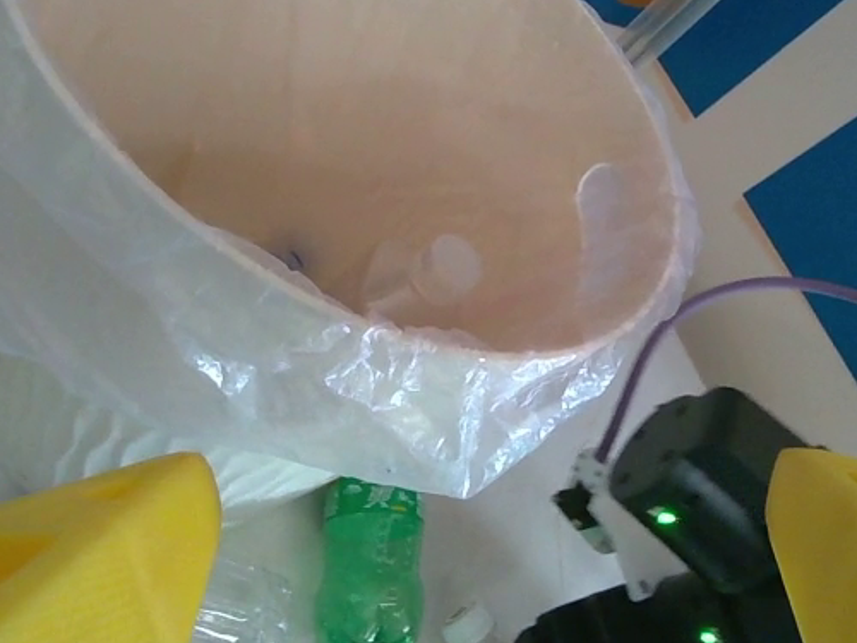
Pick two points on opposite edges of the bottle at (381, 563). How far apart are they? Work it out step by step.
True size ≈ 5.5 cm
Opposite edges: (324, 563), (419, 563)
Apparent size = 419 − 324 = 95 px
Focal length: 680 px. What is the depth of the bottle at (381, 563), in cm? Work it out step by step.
Distance from the camera = focal length × true size ÷ apparent size = 680 × 5.5 ÷ 95 = 39.4 cm
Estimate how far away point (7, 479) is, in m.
0.343
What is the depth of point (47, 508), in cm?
7.4
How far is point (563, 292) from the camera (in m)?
0.314
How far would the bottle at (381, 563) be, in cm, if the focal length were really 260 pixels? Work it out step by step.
Distance from the camera = focal length × true size ÷ apparent size = 260 × 5.5 ÷ 95 = 15.1 cm
